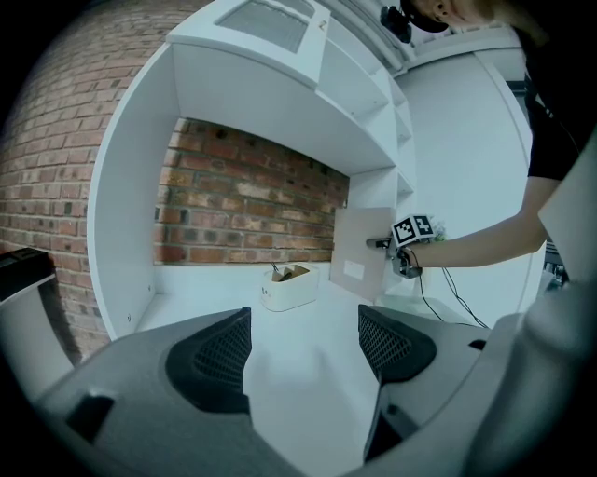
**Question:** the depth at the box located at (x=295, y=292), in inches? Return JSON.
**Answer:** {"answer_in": 14.3}

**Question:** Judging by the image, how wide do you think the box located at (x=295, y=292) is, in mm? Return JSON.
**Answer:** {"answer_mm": 167}

